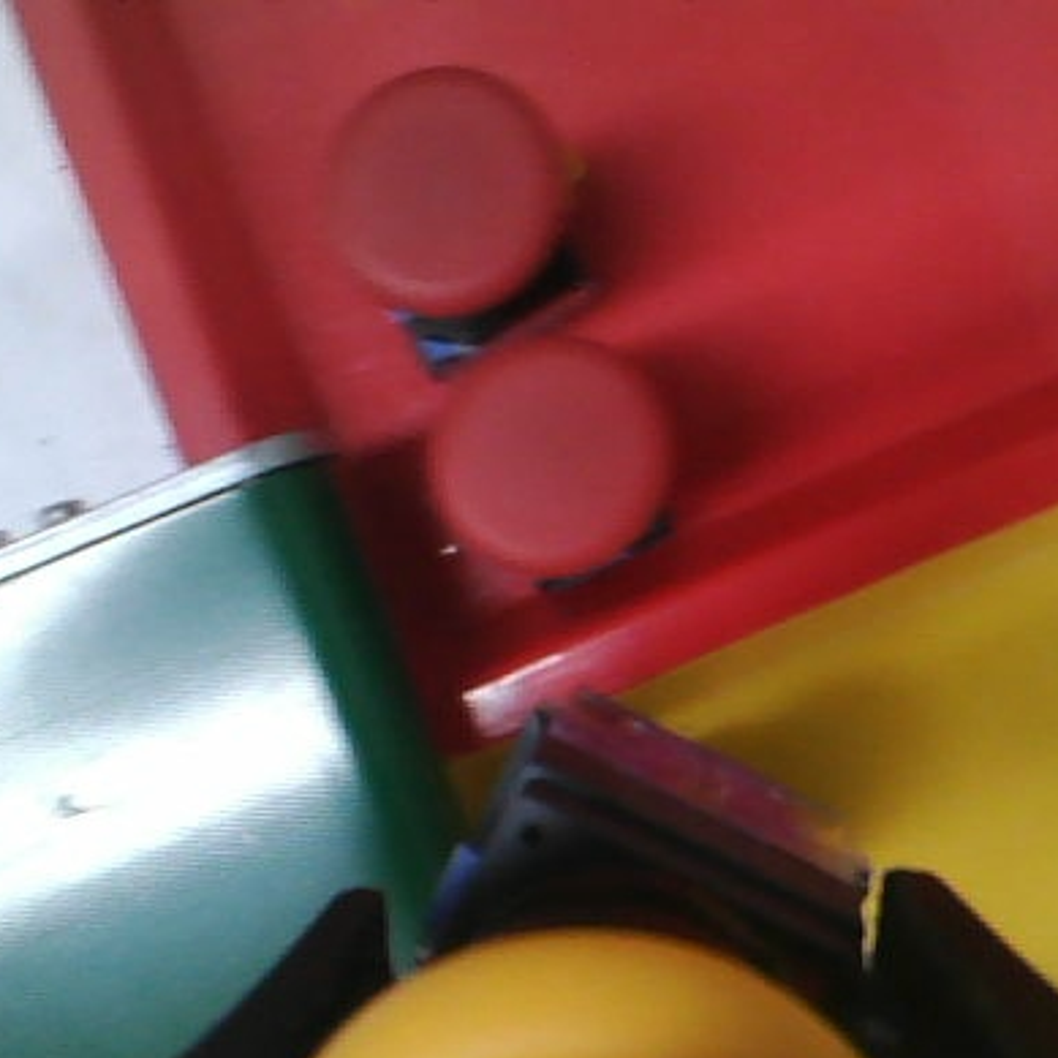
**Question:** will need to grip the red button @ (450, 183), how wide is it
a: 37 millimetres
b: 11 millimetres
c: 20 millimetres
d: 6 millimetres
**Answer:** a

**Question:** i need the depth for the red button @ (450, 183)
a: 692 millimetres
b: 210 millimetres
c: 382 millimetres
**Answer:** b

